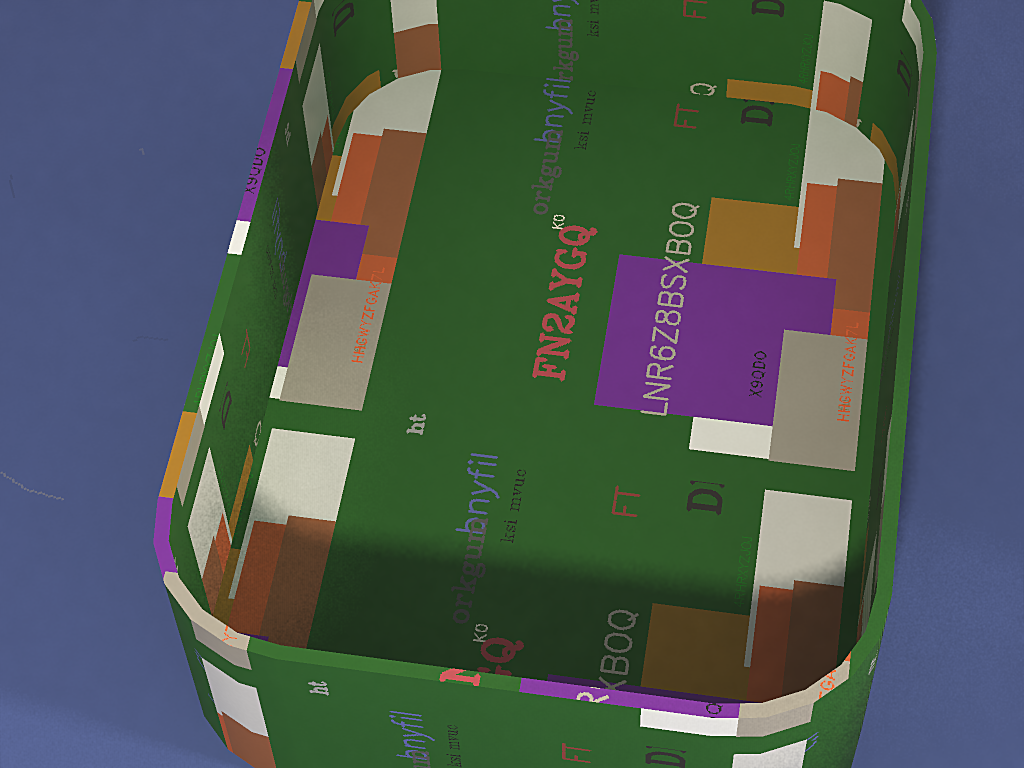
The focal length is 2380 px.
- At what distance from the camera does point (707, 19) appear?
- Somewhere near 20.9 in.
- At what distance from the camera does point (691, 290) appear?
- Somewhere near 20.5 in.
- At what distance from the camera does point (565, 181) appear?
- Somewhere near 21.2 in.
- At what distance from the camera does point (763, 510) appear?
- Somewhere near 19.3 in.
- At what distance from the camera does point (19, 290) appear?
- Somewhere near 20.8 in.
